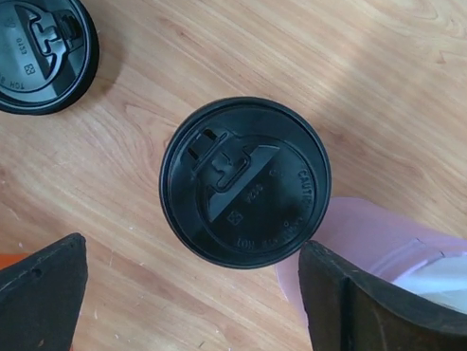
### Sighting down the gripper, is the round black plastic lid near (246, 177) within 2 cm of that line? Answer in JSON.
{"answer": false}

